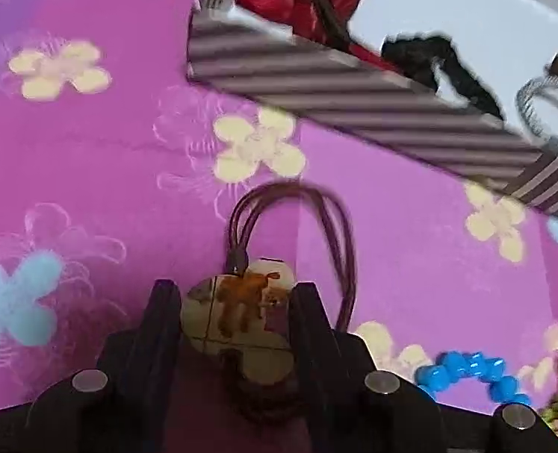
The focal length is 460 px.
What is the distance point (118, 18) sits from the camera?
0.626 ft

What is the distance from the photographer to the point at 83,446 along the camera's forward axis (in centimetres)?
6.6

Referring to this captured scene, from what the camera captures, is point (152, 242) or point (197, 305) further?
point (152, 242)

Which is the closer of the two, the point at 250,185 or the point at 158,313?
the point at 158,313

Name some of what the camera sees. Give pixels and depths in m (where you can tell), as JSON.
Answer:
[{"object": "black scrunchie", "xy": [433, 63]}, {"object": "pink flowered cover", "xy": [0, 163], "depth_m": 0.144}, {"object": "pale pendant", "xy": [239, 313], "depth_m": 0.124}]

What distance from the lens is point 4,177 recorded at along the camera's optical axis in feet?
0.468

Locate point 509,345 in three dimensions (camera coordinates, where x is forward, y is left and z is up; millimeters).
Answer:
(160, -90, -48)

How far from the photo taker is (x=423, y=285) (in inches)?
6.44

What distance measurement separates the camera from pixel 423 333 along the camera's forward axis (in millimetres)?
154

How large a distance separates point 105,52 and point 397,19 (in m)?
0.159

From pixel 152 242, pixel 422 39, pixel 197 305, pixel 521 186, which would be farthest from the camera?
pixel 422 39

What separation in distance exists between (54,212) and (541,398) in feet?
0.640

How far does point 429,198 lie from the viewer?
18.3 cm

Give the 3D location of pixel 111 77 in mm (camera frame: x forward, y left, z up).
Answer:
(173, 68, 61)

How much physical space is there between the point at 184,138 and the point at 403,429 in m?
0.131

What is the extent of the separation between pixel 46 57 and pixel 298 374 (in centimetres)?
16.4

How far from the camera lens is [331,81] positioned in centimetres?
16.2

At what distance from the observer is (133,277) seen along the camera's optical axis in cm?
14.0
